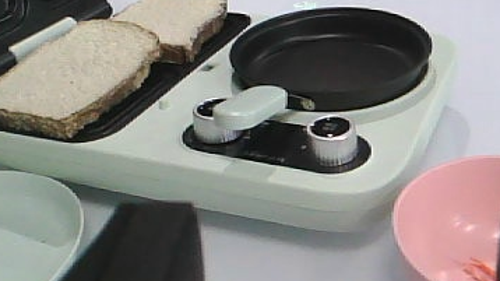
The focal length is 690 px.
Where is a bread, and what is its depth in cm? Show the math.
Location: (81, 73)
Edge pixels: (4, 128), (143, 29)
Size in the image = √((143 − 4)² + (128 − 29)²) = 171 px
Real size ≈ 13.3 cm
Depth = focal length × real size ÷ size in the image = 690 × 13.3 ÷ 171 = 53.7 cm
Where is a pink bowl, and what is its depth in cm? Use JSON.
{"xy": [447, 210], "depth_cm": 42.0}
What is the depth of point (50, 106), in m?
0.495
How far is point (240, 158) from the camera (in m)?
0.444
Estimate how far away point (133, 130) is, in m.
0.486
